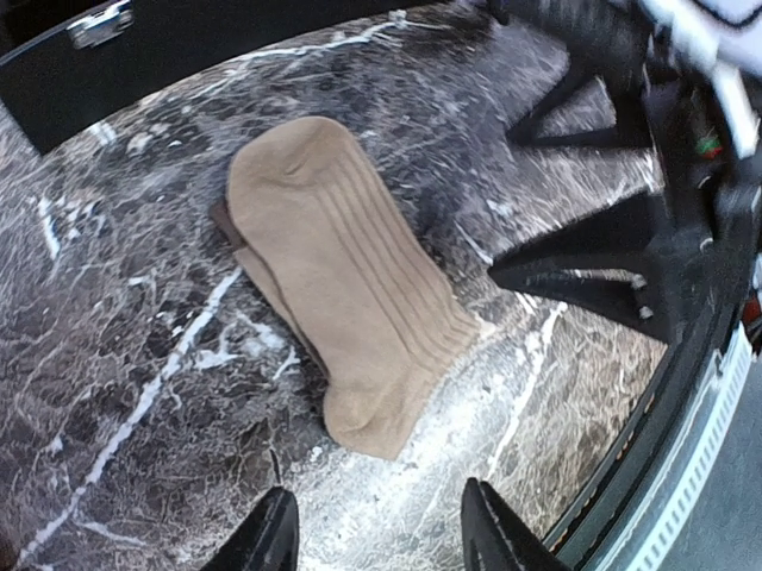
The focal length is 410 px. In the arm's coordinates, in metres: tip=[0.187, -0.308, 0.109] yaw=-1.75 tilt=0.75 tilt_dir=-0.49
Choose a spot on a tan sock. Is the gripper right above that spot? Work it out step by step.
Tan sock: at (355, 282)
Going straight down, the gripper lands at: (320, 455)
Error right in the picture ≈ 0.014 m
Error up in the picture ≈ 0.083 m
Picture right, in the arm's axes = (cos(yaw), sin(yaw)) = (cos(-1.75), sin(-1.75)) = (-0.178, -0.984)
Picture up, in the arm's axes = (-sin(yaw), cos(yaw)) = (0.984, -0.178)
Move = error right × picture right + error up × picture up = 0.014 × (-0.178, -0.984) + 0.083 × (0.984, -0.178) = (0.079, -0.029) m
Goal = tip + move = (0.187, -0.308) + (0.079, -0.029) = (0.266, -0.337) m
Length of the move = √(0.079² + (-0.029)²) = 0.084 m
Lined up (within 0.02 m)? 0.084 ≥ 0.02, so no
